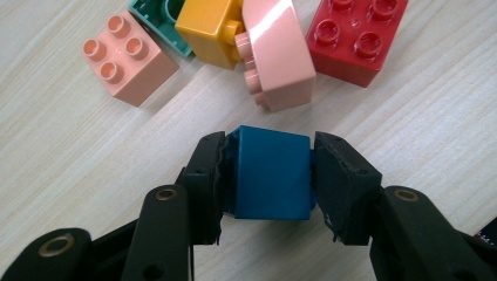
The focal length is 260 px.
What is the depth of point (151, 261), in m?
0.050
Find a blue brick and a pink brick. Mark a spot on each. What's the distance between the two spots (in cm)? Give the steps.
Blue brick: at (272, 172), depth ≈ 9.0 cm
Pink brick: at (129, 56), depth ≈ 11.7 cm
Offset in the image plane ≈ 8.1 cm
Depth offset = 11.7 − 9.0 = 2.7 cm
Straight-line distance = √(offset in the image plane² + depth offset²) = √(8.1² + 2.7²) = 8.5 cm
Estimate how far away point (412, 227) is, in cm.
5.7
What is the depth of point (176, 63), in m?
0.131
